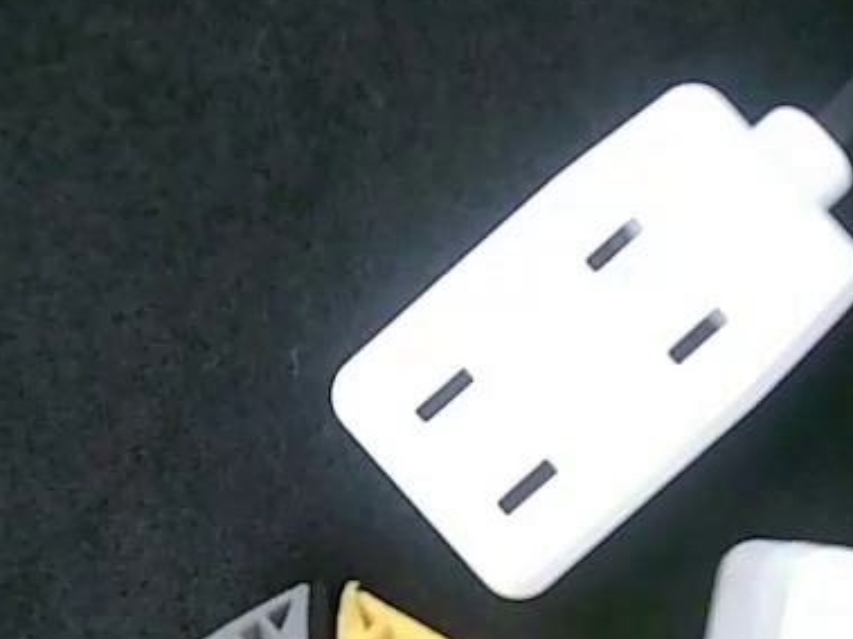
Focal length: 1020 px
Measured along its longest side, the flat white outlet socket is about 5.5 cm.
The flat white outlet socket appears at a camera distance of 9.7 cm.
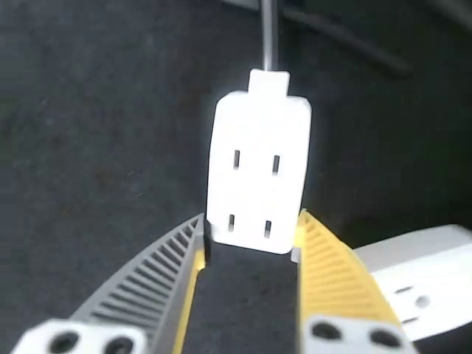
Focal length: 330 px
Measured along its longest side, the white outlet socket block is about 5.7 cm.
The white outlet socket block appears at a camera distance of 10.1 cm.
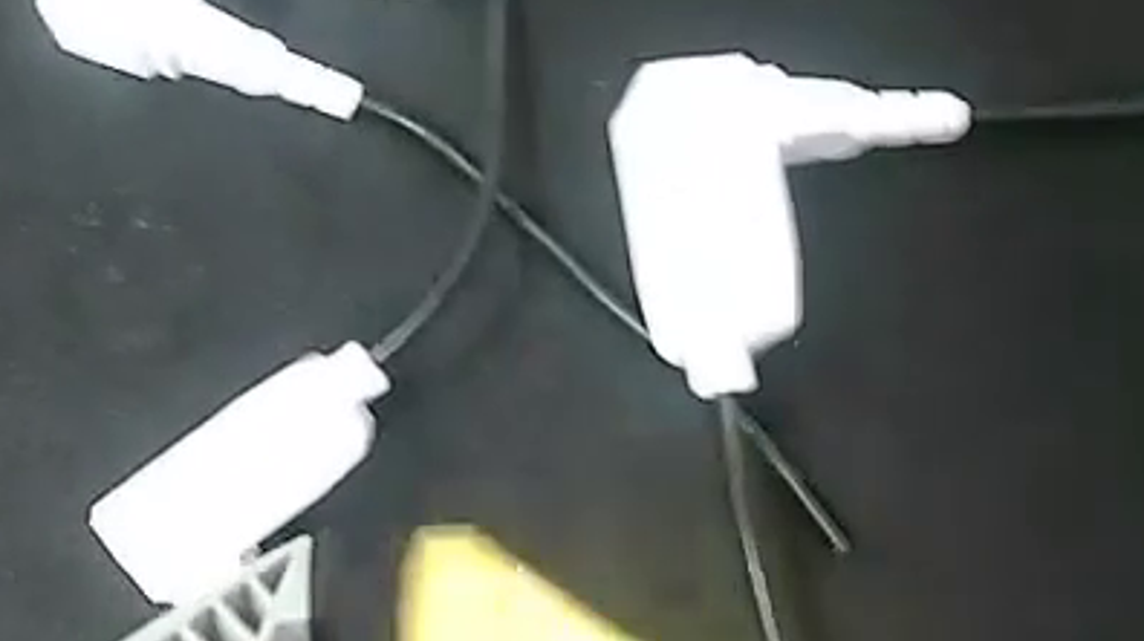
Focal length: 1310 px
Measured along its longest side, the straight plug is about 5.7 cm.
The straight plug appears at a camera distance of 22.6 cm.
